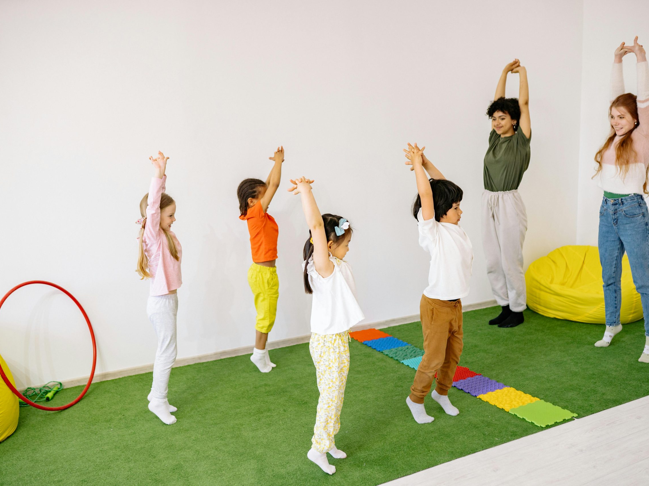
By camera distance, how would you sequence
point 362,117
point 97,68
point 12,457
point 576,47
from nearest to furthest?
point 12,457 → point 97,68 → point 362,117 → point 576,47

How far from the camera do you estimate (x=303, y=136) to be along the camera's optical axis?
3.67 m

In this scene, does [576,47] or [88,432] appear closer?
[88,432]

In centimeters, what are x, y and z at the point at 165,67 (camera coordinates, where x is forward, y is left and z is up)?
(326, 100, 110)

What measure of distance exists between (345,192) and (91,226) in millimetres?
1747

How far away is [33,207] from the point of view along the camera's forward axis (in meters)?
3.05

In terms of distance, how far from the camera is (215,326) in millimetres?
3527

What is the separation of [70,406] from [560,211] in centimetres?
424

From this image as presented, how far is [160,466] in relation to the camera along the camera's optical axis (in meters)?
2.19

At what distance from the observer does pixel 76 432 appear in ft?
8.36

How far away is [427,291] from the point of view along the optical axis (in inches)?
93.1

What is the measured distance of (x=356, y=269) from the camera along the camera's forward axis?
13.0 feet

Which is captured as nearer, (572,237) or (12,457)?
(12,457)

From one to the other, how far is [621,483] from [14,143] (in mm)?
3400

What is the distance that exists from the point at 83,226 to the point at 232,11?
1.68m

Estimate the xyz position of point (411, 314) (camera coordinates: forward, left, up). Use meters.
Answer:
(4.22, -0.72, -0.59)

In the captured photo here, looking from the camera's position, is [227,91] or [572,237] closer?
[227,91]

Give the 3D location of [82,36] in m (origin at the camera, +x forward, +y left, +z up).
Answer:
(3.07, 1.42, 1.22)

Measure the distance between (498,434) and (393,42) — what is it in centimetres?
292

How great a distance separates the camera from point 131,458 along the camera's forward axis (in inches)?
89.4

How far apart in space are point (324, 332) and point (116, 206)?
185 cm

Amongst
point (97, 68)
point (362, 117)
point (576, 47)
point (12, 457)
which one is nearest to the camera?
point (12, 457)

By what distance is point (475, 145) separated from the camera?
4298mm
